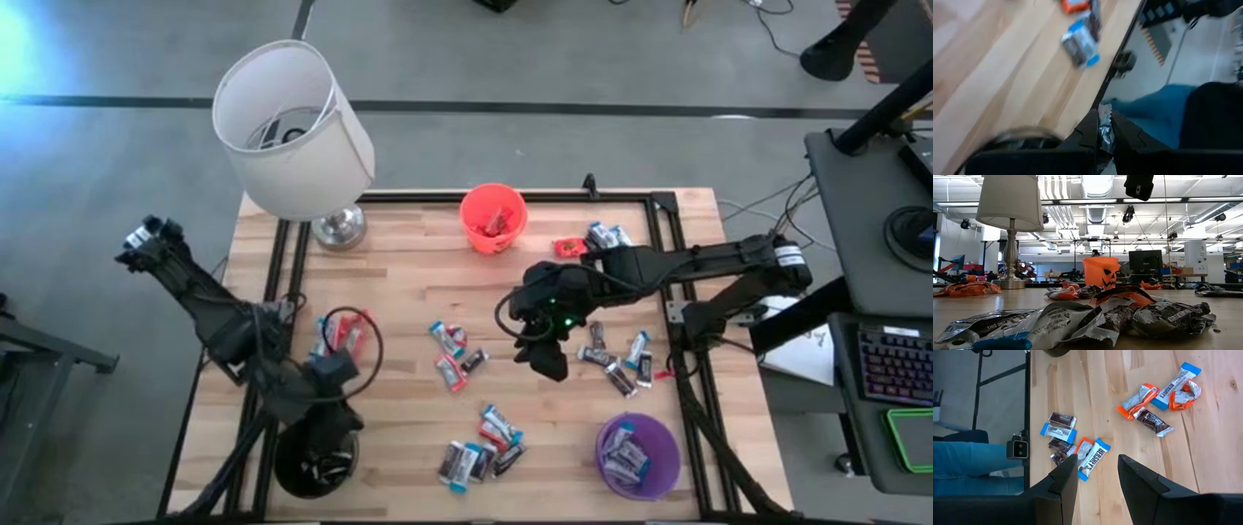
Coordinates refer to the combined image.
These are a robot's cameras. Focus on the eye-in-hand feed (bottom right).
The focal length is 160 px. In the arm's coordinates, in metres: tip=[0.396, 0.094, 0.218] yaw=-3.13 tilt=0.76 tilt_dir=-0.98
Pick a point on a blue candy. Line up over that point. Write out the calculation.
Blue candy: pixel (1093, 458)
Where the gripper would land: (1145, 472)
Gap right in the picture ≈ -0.099 m
Gap up in the picture ≈ 0.029 m
Picture right, in the arm's axes = (cos(yaw), sin(yaw)) = (cos(-3.13), sin(-3.13)) = (-1.000, -0.012)
Picture up, in the arm's axes = (-sin(yaw), cos(yaw)) = (0.012, -1.000)
Move = gap right · picture right + gap up · picture up = -0.099 · (-1.000, -0.012) + 0.029 · (0.012, -1.000) = (0.099, -0.028) m
Goal = tip + move = (0.396, 0.094) + (0.099, -0.028) = (0.495, 0.066) m
Length of the move = √(0.099² + (-0.028)²) = 0.103 m
Lined up before moving (within 0.02 m)? 0.103 ≥ 0.02, so no
